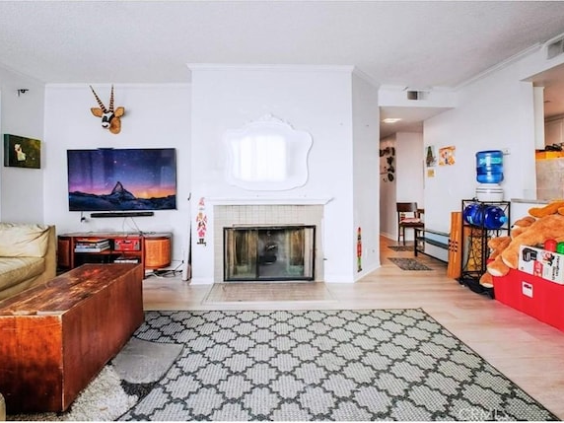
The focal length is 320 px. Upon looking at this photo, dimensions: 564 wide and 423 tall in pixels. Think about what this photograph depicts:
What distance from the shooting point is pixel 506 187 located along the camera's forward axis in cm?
410

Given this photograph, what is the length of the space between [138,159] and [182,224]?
3.59ft

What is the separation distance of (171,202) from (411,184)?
5179 mm

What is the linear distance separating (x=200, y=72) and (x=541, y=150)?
4.22 meters

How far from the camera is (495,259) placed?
340cm

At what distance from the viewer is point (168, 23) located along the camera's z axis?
2.86 m

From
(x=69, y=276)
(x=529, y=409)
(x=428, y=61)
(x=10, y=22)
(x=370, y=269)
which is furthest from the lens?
(x=370, y=269)

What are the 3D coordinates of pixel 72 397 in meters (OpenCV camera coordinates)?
(-1.11, 0.99, 1.67)

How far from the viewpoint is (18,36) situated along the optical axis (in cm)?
309

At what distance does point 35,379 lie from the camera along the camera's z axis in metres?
1.60

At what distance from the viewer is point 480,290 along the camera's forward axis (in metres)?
3.65

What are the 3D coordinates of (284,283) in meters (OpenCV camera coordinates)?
(0.03, 0.89, 3.98)

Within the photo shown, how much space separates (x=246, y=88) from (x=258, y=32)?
941 millimetres

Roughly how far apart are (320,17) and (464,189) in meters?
3.31

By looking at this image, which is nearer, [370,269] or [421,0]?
[421,0]

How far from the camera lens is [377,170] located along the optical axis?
4622 millimetres

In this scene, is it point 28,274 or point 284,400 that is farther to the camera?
point 28,274

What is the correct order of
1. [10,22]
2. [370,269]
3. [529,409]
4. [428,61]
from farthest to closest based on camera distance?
[370,269] > [428,61] > [10,22] > [529,409]

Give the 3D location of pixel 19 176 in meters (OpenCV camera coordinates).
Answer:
(-3.41, -0.46, 4.07)

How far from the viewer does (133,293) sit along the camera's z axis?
2.56 metres

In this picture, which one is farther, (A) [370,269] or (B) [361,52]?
(A) [370,269]

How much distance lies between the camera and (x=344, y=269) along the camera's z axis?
4103 millimetres

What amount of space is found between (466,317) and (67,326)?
10.3 ft
